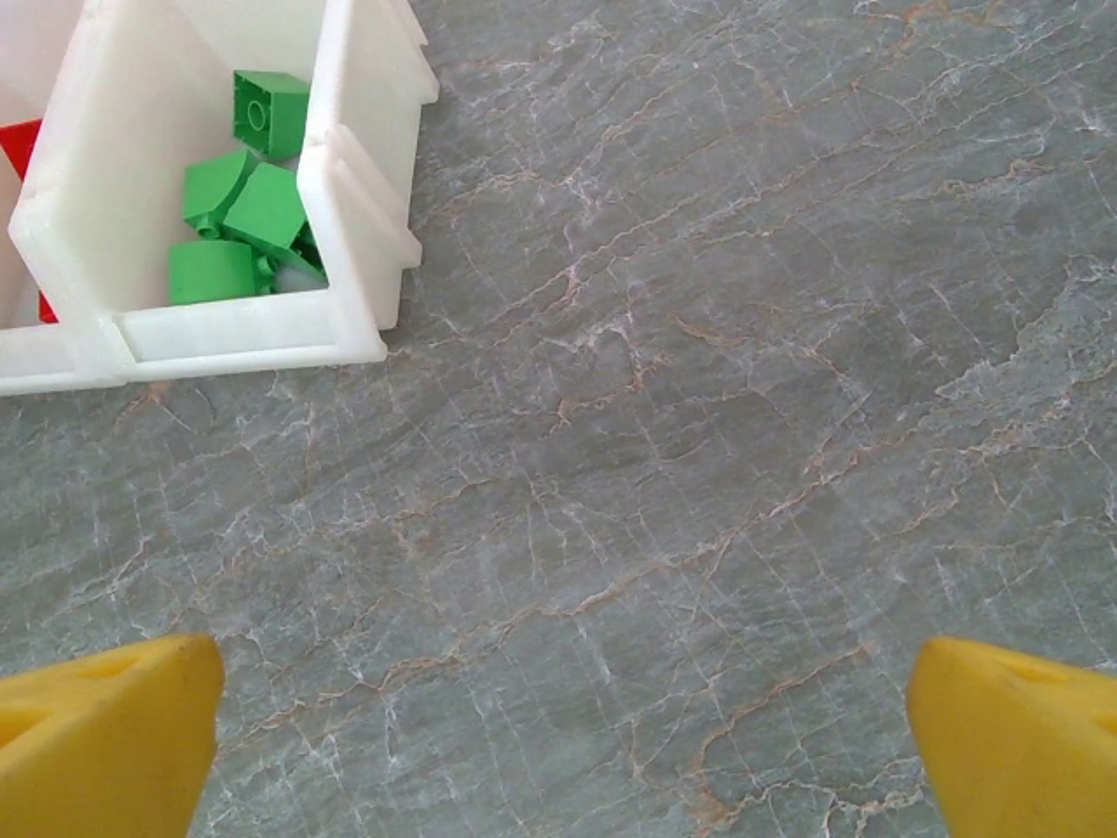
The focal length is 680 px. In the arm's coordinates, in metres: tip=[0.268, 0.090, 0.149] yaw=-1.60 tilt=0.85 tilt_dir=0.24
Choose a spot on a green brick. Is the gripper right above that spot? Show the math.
Green brick: at (266, 219)
Where the gripper would land: (688, 668)
Gap right in the image ≈ -0.156 m
Gap up in the image ≈ 0.173 m
Image right, in the arm's axes = (cos(yaw), sin(yaw)) = (cos(-1.60), sin(-1.60)) = (-0.029, -1.000)
Image up, in the arm's axes = (-sin(yaw), cos(yaw)) = (1.000, -0.029)
Move = gap right * image right + gap up * image up = -0.156 * (-0.029, -1.000) + 0.173 * (1.000, -0.029) = (0.178, 0.151) m
New position = tip + move = (0.268, 0.090) + (0.178, 0.151) = (0.446, 0.241) m
Distance to move = sqrt(0.178^2 + 0.151^2) = 0.233 m
Lined up (within 0.02 m)? 0.233 >= 0.02, so no
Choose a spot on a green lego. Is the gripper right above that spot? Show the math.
Green lego: at (215, 182)
Where the gripper would land: (688, 668)
Gap right in the image ≈ -0.186 m
Gap up in the image ≈ 0.197 m
Image right, in the arm's axes = (cos(yaw), sin(yaw)) = (cos(-1.60), sin(-1.60)) = (-0.029, -1.000)
Image up, in the arm's axes = (-sin(yaw), cos(yaw)) = (1.000, -0.029)
Move = gap right * image right + gap up * image up = -0.186 * (-0.029, -1.000) + 0.197 * (1.000, -0.029) = (0.202, 0.180) m
New position = tip + move = (0.268, 0.090) + (0.202, 0.180) = (0.470, 0.270) m
Distance to move = sqrt(0.202^2 + 0.180^2) = 0.271 m
Lined up (within 0.02 m)? 0.271 >= 0.02, so no
